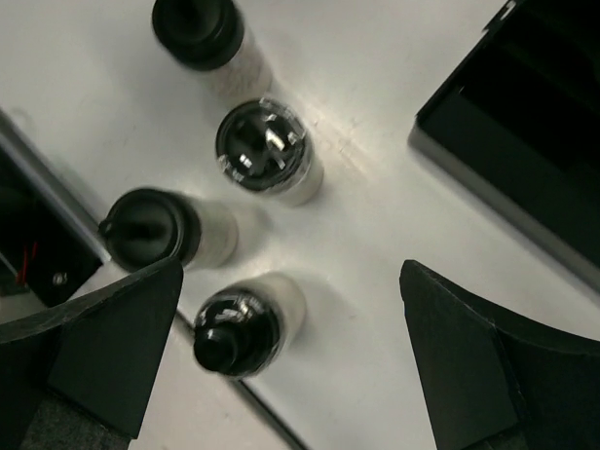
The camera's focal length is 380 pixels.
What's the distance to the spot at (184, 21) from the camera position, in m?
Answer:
Around 0.256 m.
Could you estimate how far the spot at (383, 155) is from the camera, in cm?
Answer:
Around 34.3 cm.
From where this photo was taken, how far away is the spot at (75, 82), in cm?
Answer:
Around 39.6 cm.
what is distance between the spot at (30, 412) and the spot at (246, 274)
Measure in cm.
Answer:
Around 28.8 cm.
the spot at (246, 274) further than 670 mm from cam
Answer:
No.
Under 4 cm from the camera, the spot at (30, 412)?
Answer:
No.
